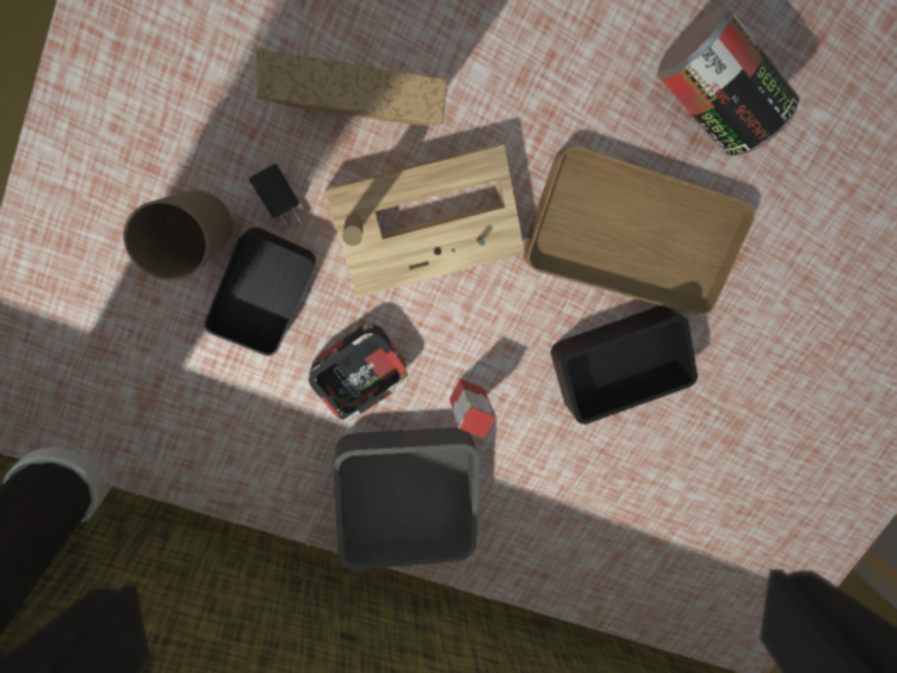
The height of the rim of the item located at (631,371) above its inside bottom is 3.4 cm.
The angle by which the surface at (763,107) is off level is 8°.
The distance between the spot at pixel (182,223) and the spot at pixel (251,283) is 8.1 cm.
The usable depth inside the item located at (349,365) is 2.4 cm.
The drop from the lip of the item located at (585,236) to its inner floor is 1.7 cm.
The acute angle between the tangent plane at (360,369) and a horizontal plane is 0°.
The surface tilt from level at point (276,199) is 1°.
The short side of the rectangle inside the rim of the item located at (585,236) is 12.1 cm.
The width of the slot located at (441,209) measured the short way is 2.7 cm.
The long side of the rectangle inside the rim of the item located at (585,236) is 21.6 cm.
